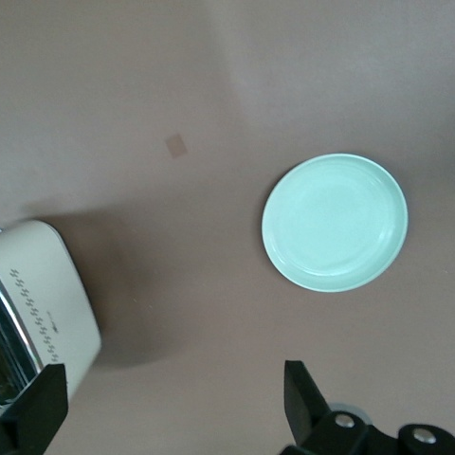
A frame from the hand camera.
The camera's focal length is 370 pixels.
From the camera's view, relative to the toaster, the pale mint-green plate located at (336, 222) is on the right.
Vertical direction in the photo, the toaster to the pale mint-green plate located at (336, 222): up.
